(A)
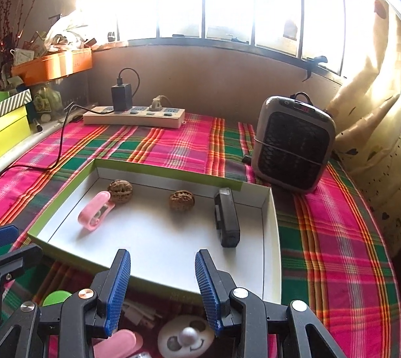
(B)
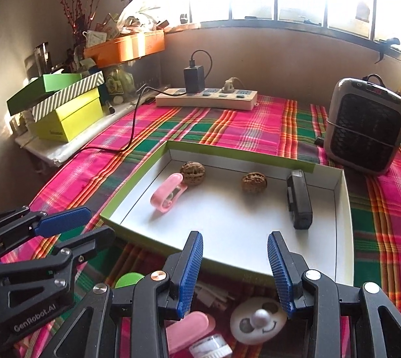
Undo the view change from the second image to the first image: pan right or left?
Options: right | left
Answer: left
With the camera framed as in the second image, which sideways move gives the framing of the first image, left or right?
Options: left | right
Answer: right
